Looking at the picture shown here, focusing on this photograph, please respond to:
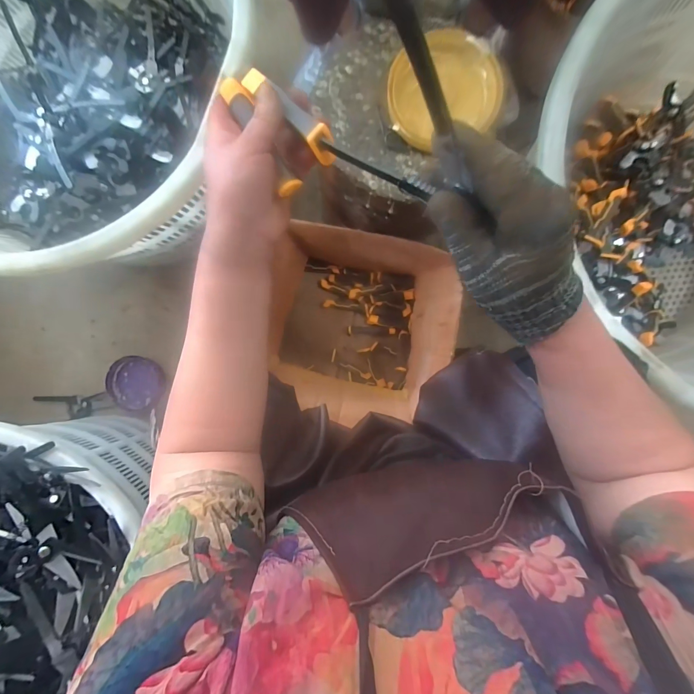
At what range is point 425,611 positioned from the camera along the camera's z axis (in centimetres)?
19.3

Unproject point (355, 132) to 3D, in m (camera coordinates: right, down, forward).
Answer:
(0.010, -0.266, 0.401)

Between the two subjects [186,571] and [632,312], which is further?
[632,312]

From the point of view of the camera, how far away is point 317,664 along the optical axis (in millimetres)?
161

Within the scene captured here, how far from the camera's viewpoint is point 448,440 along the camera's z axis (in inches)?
15.94

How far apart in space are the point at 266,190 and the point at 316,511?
262 millimetres

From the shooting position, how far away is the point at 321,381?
65.4 cm

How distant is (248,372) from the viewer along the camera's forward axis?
297mm

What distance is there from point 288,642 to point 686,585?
0.22 m

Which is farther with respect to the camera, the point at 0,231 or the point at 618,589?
the point at 0,231

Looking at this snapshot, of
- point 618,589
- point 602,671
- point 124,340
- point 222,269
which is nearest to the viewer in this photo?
point 602,671

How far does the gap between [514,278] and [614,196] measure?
0.51m

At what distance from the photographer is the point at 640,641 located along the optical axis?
16.6 cm

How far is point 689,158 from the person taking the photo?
60.8 cm

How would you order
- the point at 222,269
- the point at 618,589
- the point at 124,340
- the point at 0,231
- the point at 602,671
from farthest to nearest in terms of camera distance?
1. the point at 124,340
2. the point at 0,231
3. the point at 222,269
4. the point at 618,589
5. the point at 602,671

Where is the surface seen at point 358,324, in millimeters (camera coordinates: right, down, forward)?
(25, -50, 709)

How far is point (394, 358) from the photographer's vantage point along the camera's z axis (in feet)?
2.28

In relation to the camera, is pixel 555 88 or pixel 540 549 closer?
pixel 540 549

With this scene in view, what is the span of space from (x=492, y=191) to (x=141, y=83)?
697 mm

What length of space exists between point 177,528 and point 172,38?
0.83 metres

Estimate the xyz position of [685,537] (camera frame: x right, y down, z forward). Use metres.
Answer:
(0.211, 0.119, 0.202)

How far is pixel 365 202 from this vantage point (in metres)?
0.44

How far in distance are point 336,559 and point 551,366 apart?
0.21m
